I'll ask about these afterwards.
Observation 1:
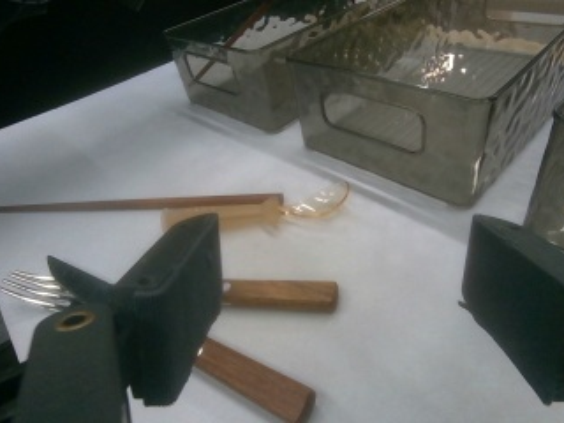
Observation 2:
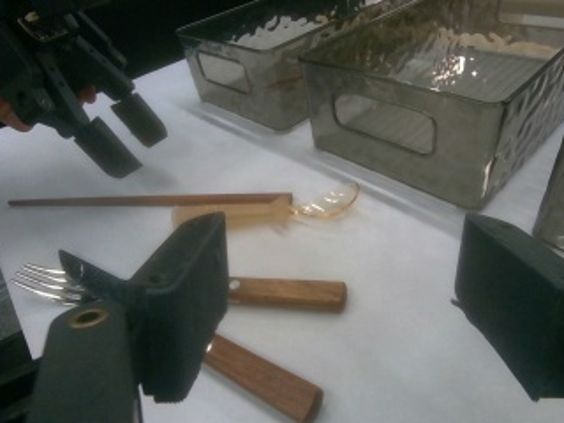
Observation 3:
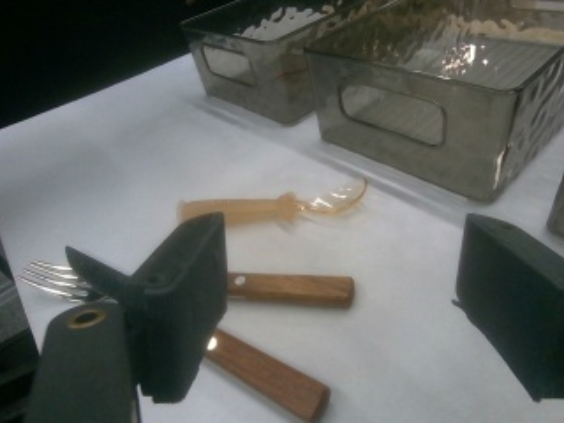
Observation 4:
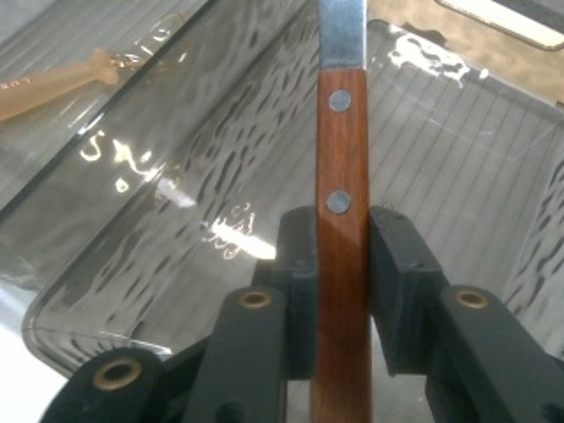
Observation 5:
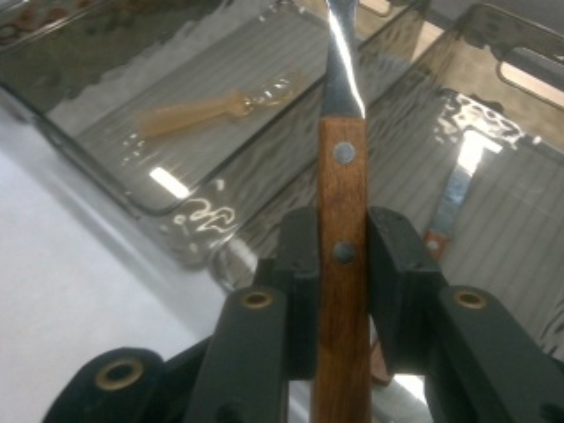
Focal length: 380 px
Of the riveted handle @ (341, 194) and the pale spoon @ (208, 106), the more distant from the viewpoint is the pale spoon.
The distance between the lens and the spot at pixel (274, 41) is thirty-five centimetres.
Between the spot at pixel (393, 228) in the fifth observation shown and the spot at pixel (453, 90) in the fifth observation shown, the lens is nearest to the spot at pixel (393, 228) in the fifth observation shown.
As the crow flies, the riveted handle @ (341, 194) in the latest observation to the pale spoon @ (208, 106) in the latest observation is twenty-three centimetres.
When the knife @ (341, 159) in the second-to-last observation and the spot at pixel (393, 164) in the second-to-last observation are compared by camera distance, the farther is the spot at pixel (393, 164) in the second-to-last observation.
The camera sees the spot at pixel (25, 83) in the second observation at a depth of twenty-three centimetres.
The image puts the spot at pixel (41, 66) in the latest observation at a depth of twenty-five centimetres.
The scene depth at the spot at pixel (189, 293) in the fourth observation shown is nineteen centimetres.
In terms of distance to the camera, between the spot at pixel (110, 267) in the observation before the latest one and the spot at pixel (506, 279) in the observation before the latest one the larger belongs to the spot at pixel (506, 279) in the observation before the latest one.
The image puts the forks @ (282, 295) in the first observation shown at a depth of twenty centimetres.
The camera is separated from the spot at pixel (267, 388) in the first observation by seventeen centimetres.
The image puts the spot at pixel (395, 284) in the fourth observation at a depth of seven centimetres.
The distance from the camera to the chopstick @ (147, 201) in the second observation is thirty-one centimetres.
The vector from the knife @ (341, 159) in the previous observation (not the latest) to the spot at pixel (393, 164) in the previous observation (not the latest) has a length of fourteen centimetres.
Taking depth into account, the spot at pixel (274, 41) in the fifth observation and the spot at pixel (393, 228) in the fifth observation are thirty-one centimetres apart.
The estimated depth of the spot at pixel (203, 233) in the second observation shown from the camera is nine centimetres.
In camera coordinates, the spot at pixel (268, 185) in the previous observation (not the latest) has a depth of twenty-one centimetres.
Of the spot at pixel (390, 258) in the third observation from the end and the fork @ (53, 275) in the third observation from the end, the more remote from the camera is the fork @ (53, 275) in the third observation from the end.
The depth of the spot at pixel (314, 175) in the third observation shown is twenty-nine centimetres.
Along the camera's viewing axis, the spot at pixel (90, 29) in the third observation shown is seventy-eight centimetres out.
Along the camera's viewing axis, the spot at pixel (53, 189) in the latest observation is twenty-seven centimetres out.
